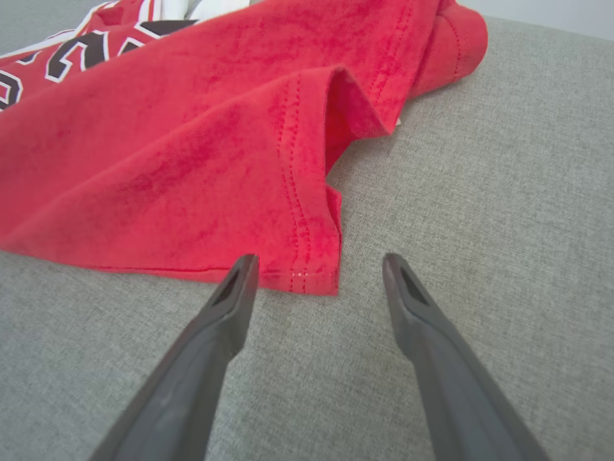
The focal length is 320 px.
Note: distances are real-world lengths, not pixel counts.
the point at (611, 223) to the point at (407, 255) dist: 8.6 cm.
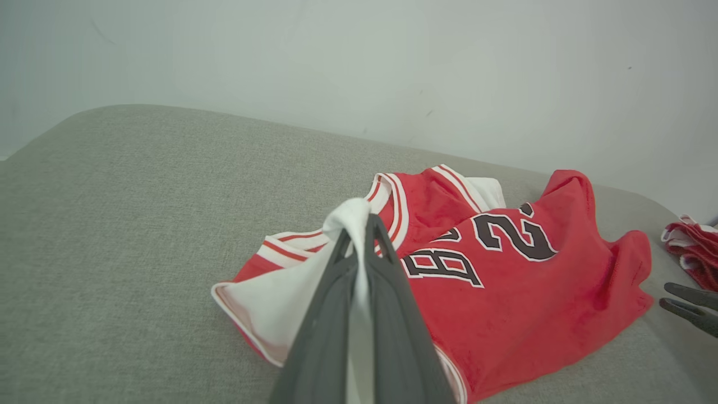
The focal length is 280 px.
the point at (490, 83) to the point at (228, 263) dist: 54.3 cm.
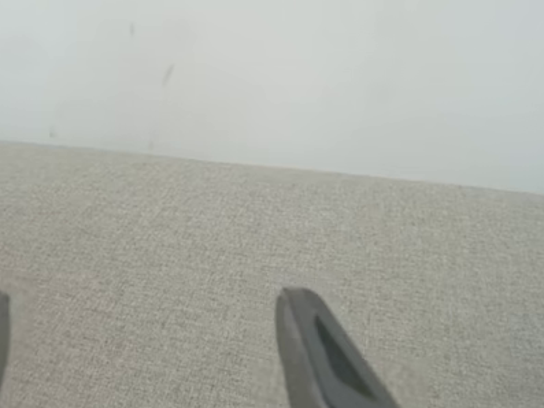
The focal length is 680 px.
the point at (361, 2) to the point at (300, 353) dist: 46.9 cm.
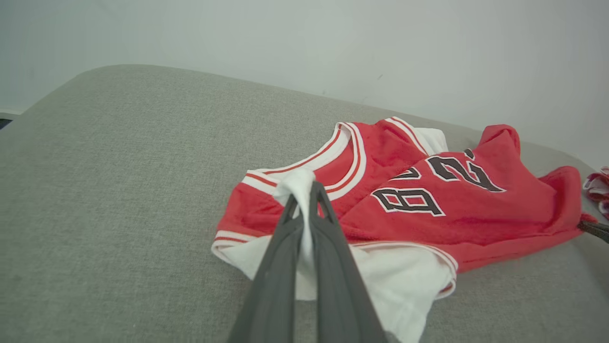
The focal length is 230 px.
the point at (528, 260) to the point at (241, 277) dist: 26.4 cm.
